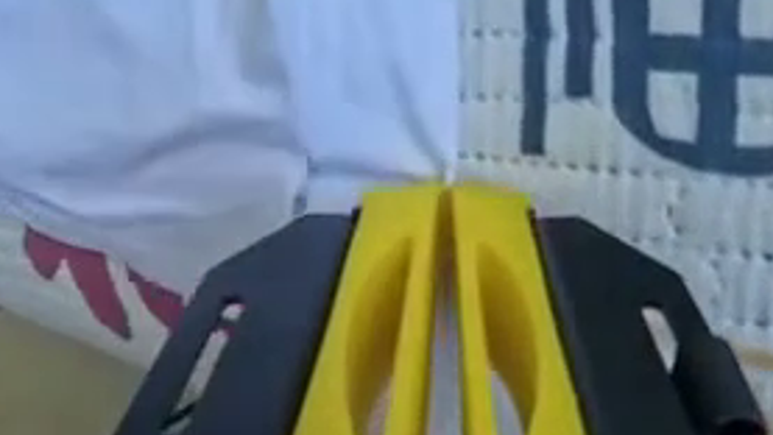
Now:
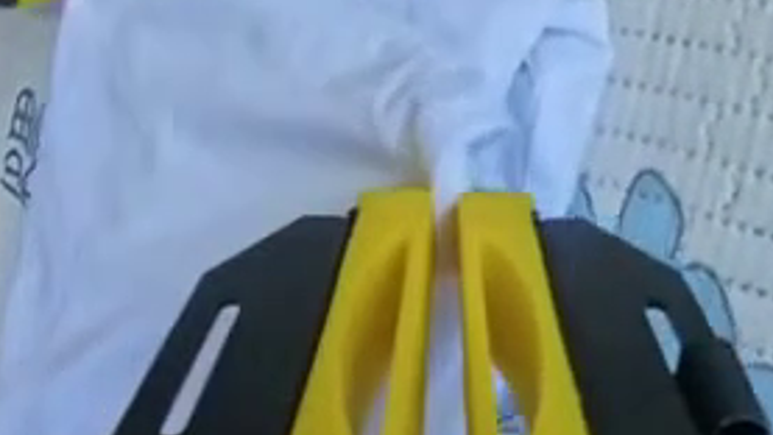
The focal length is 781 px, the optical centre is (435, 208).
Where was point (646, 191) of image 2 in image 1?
out of view
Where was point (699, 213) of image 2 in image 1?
out of view
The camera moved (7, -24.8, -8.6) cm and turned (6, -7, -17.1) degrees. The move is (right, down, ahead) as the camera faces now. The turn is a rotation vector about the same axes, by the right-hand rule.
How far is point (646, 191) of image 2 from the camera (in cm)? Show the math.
In image 1: out of view, so can't triangulate
Depth by eye ~ 20.8 cm
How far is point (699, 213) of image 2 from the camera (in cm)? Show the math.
In image 1: out of view, so can't triangulate
Depth by eye ~ 19.9 cm
